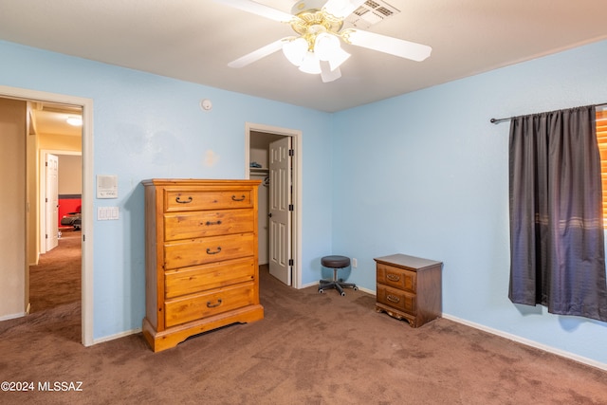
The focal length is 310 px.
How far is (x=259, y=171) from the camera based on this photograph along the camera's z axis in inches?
204

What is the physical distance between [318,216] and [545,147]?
2.59m

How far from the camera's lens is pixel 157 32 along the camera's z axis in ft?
6.98

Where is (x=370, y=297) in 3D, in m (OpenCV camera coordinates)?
(0.81, 1.15, 3.75)

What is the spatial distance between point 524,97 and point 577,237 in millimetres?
1186

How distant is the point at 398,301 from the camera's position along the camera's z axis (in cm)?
306

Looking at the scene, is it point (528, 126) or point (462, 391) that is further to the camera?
point (528, 126)

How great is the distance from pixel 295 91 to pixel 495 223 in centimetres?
236

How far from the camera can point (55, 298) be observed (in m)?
3.70

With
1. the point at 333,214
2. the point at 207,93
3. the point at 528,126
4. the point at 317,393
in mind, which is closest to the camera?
the point at 317,393

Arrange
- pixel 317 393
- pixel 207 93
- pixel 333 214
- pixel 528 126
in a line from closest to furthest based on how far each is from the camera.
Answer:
pixel 317 393 → pixel 528 126 → pixel 207 93 → pixel 333 214

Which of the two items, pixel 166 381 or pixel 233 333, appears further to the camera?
pixel 233 333

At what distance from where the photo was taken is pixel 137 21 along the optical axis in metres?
1.99

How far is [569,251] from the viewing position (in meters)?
2.33

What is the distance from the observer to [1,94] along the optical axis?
2270 millimetres

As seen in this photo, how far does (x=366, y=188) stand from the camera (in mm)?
3916

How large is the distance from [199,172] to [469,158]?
8.74 ft

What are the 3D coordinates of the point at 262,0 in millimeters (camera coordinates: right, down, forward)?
(-235, -1150, 1762)

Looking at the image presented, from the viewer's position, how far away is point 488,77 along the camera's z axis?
2783 mm

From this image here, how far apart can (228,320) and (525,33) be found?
3.24 metres

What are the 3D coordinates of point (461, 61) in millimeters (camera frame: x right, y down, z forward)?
(1310, -1173, 2568)

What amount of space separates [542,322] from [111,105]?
13.2 feet

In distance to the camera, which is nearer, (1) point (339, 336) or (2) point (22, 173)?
(1) point (339, 336)
